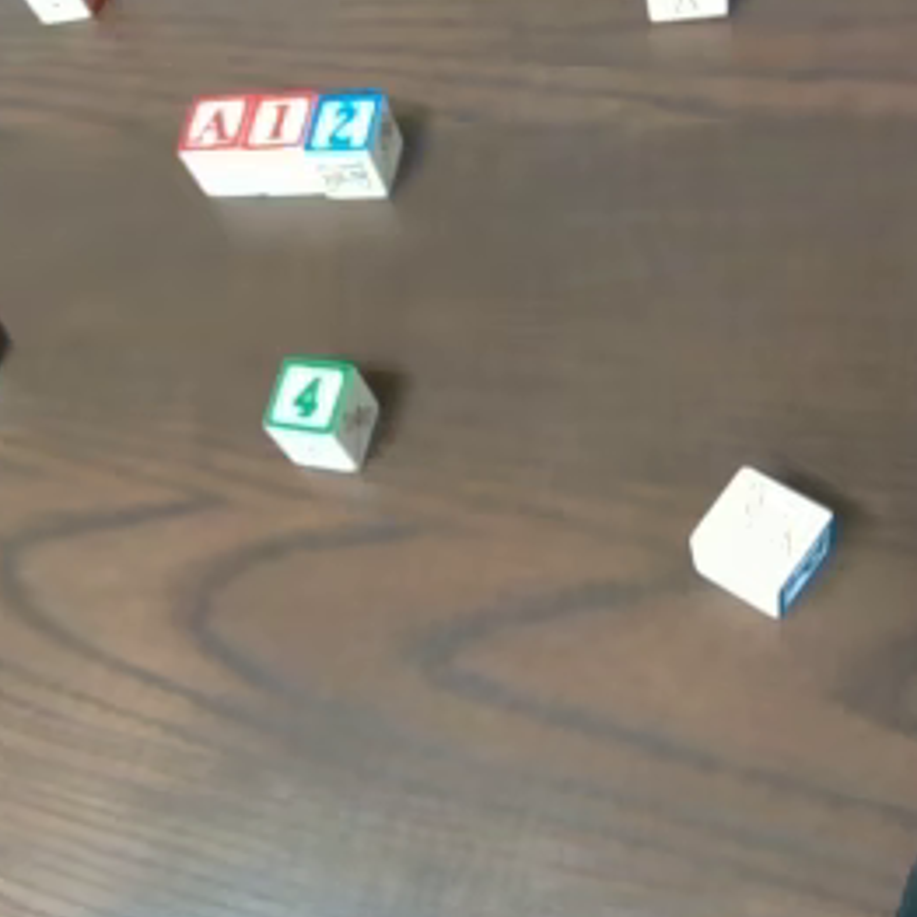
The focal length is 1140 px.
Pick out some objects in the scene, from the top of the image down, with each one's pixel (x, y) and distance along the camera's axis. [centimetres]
1. white number cube: [355, 138]; 45.4 cm
2. white number cube: [323, 414]; 40.9 cm
3. white number cube: [761, 540]; 33.8 cm

